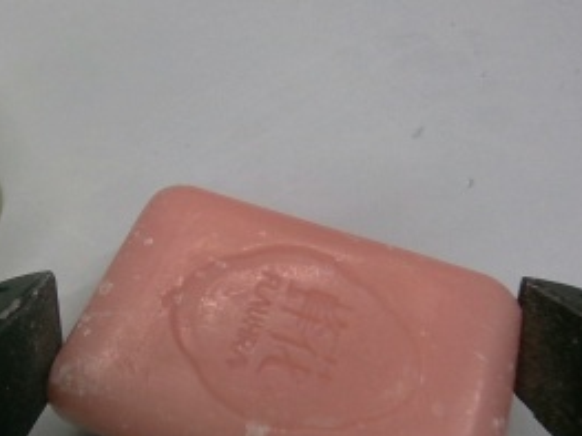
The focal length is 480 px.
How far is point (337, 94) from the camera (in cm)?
15.2
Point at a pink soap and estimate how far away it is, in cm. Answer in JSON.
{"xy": [288, 355], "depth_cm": 7.6}
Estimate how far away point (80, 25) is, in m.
0.171
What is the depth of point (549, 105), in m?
0.149
